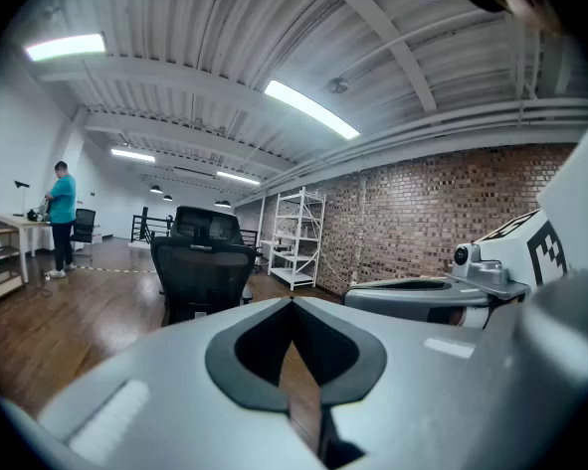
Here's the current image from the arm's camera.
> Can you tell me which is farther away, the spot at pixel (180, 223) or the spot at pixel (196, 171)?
the spot at pixel (196, 171)
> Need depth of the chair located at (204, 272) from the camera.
0.67 m
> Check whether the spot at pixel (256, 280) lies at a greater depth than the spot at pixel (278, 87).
yes
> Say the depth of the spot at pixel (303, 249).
3.56 m
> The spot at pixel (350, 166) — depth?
2.66 m
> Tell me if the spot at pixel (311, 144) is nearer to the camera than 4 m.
yes
